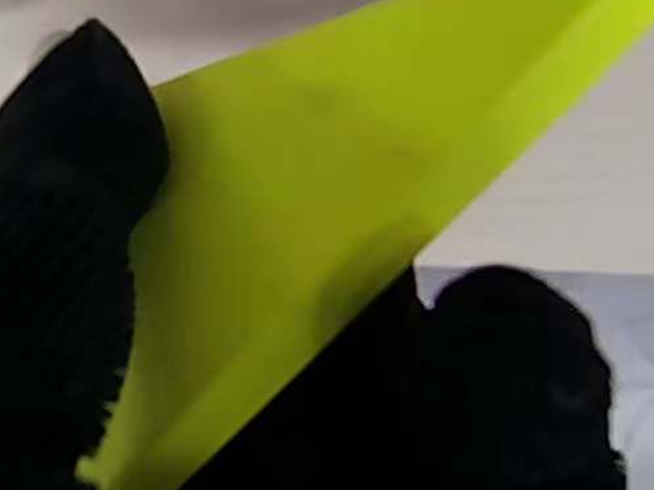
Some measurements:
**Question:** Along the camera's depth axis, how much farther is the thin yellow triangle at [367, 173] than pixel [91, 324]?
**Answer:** 0.9 inches

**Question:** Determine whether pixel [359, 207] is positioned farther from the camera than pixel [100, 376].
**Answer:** yes

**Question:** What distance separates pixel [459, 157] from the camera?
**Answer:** 3.4 inches

